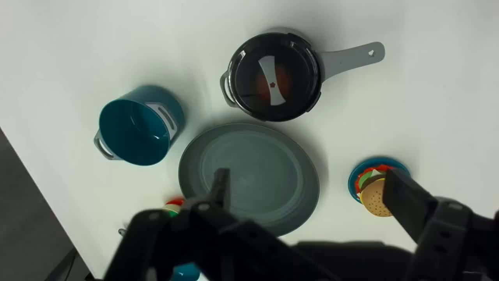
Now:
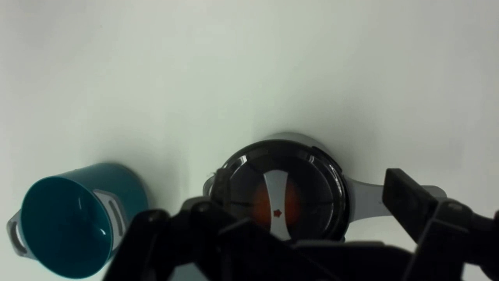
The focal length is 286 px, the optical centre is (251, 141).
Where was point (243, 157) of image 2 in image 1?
[242, 52]
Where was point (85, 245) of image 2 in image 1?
[147, 146]
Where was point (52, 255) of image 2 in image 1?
[130, 155]
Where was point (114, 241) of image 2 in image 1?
[170, 134]
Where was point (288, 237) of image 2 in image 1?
[283, 100]
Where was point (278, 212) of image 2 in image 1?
[273, 84]
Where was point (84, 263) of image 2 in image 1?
[153, 155]
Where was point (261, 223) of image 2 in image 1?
[264, 95]
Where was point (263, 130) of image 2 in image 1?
[254, 32]
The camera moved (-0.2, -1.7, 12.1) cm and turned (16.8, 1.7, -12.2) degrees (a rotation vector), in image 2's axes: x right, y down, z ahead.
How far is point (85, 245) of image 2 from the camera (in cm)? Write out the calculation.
In image 1: (147, 146)
Lens distortion: small
Without the rotation = (147, 146) rotated by (-16.8, -1.7, 12.2) degrees = (125, 208)
Disparity in x = 125 - 85 = 40 px
Pixels from centre = 125 - 251 = -126 px
Depth = (focal length * move right - pixels from centre * move ahead) / disparity = (286 * (-0.2) - (-126) * 12.1) / 40 = (-57.2 - (-1524.6)) / 40 = 1467.4 / 40 = 36.7 cm
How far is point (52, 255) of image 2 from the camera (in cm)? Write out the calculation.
In image 1: (130, 155)
Lens distortion: small
Without the rotation = (130, 155) rotated by (-16.8, -1.7, 12.2) degrees = (105, 214)
Disparity in x = 105 - 52 = 53 px
Pixels from centre = 105 - 251 = -146 px
Depth = (focal length * move right - pixels from centre * move ahead) / disparity = (286 * (-0.2) - (-146) * 12.1) / 53 = (-57.2 - (-1766.6)) / 53 = 1709.4 / 53 = 32.3 cm
